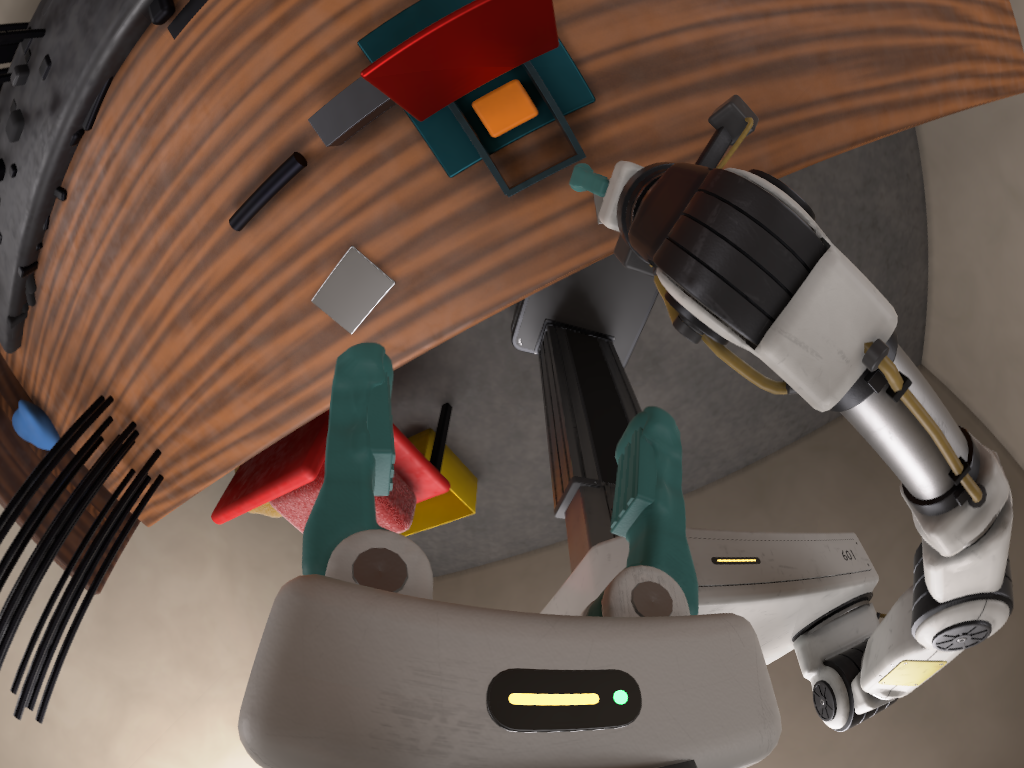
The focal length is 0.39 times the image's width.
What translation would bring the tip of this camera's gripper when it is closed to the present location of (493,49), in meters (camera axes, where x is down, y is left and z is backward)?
(-0.310, 0.017, -0.156)

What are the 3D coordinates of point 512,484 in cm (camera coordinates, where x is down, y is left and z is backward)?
(51.2, -0.3, -201.7)

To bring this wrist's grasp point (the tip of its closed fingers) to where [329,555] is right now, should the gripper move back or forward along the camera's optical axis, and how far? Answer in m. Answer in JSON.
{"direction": "back", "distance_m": 0.063}

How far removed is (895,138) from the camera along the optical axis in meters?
0.95

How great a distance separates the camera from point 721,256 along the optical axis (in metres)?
0.13

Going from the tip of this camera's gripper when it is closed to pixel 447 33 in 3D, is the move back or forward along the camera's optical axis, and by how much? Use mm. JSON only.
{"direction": "forward", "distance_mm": 108}

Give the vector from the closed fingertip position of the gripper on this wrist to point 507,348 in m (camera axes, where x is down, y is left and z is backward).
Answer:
(-0.145, 0.018, -1.454)

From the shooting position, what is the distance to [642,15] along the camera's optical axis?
1.039ft

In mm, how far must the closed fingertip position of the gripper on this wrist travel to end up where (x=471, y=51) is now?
333

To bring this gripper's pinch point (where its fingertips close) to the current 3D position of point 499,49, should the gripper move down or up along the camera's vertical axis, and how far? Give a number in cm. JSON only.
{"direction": "up", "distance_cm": 31.3}

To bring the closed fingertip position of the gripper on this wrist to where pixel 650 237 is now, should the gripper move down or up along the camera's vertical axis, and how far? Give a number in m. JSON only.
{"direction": "up", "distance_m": 0.076}

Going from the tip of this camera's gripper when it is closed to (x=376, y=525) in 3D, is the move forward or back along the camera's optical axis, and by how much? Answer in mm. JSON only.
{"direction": "back", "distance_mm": 53}

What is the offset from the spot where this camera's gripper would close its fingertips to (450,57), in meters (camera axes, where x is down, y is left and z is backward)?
(-0.287, 0.053, -0.143)

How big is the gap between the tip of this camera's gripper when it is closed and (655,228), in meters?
0.12

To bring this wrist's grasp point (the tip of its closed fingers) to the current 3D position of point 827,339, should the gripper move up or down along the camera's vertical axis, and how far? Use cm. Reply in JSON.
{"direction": "up", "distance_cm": 2.3}

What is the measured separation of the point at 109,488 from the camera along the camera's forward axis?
33.22 inches

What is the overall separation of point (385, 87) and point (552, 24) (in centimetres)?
16.5

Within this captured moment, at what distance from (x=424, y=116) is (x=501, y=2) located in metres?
0.16

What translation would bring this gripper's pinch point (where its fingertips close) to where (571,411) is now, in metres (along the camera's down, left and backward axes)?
(0.055, -0.131, -0.763)

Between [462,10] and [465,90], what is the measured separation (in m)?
0.12
